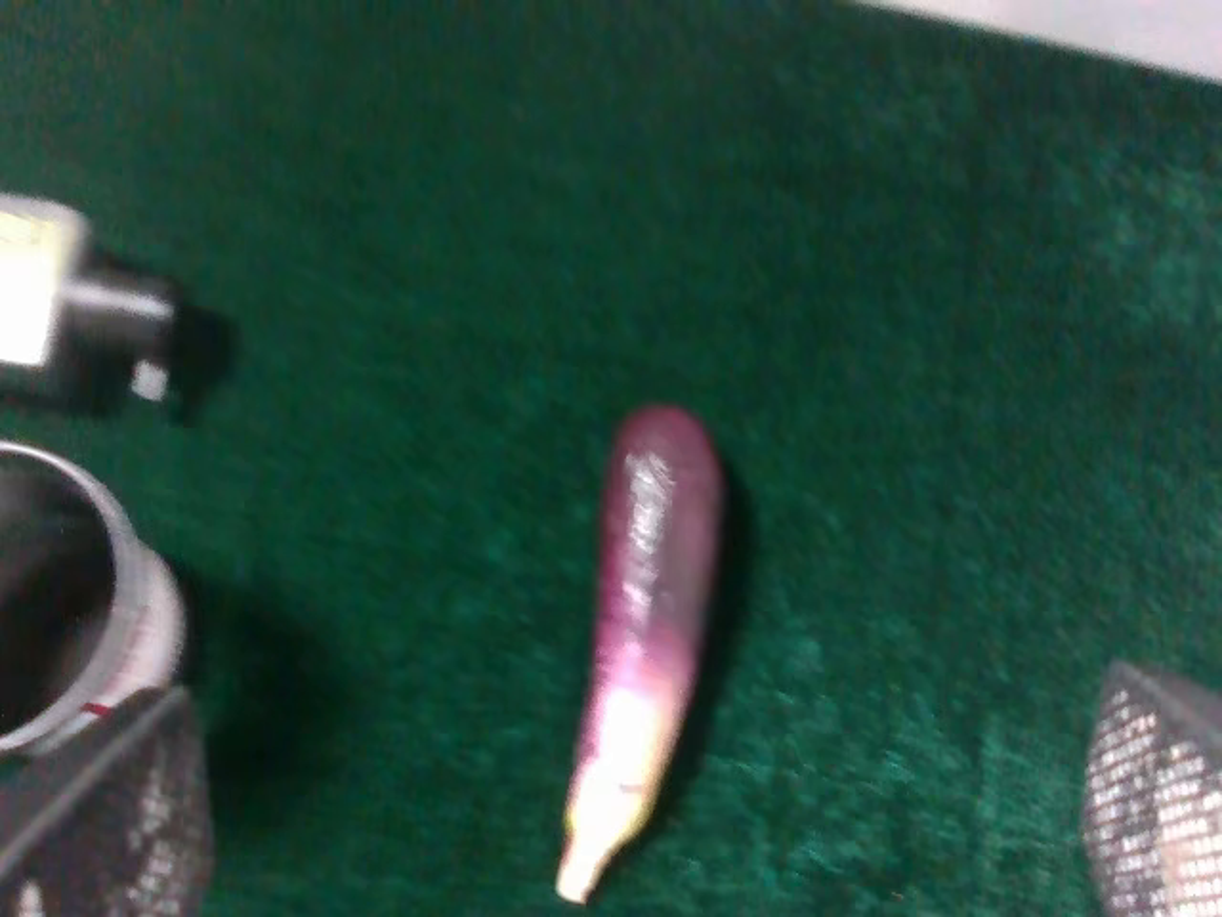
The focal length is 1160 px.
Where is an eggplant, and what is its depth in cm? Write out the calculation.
Pixel: (650, 612)
Opposite edges: (594, 651), (700, 664)
Size in the image = √((700 − 594)² + (664 − 651)²) = 107 px
Physical size ≈ 3.7 cm
Depth = focal length × physical size ÷ size in the image = 1160 × 3.7 ÷ 107 = 40.1 cm
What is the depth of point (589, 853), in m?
0.392
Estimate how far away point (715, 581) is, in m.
0.444
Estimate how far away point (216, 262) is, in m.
0.454
